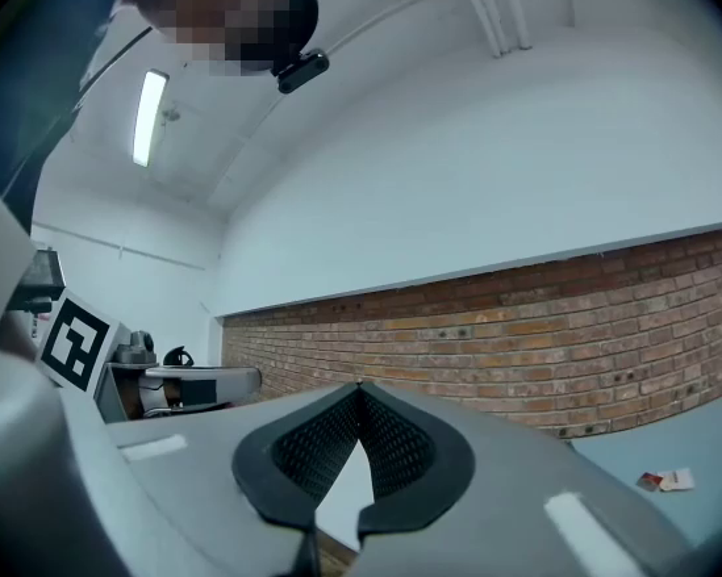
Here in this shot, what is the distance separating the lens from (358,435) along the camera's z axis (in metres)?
0.10

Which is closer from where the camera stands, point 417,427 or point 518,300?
point 417,427

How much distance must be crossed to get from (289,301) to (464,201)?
3.606 feet

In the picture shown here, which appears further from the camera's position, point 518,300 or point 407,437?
point 518,300

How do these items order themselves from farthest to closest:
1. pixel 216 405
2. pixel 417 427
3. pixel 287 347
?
pixel 287 347 > pixel 216 405 > pixel 417 427

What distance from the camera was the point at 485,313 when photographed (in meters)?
0.69

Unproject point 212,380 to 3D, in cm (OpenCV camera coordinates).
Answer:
(-12.9, 7.9, 13.8)

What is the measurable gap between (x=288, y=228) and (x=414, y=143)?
1019mm

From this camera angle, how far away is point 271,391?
1.44 metres

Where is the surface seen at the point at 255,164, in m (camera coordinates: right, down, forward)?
(-1.202, -1.415, 1.896)

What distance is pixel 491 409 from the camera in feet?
1.95

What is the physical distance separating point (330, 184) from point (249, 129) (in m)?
1.28

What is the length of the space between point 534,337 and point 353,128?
5.315 ft

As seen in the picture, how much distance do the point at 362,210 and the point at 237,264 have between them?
1711mm

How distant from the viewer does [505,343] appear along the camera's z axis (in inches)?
24.45

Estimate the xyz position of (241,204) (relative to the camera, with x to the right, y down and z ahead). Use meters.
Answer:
(-1.662, -1.174, 2.391)

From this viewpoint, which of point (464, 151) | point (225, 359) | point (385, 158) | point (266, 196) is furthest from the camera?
point (225, 359)

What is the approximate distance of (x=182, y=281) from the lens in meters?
2.15

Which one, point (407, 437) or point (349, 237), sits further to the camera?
point (349, 237)

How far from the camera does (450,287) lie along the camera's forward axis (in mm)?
789

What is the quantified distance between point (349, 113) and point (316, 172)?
0.58 metres

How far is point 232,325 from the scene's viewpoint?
219.4 cm

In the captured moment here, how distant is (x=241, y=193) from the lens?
2.31 metres
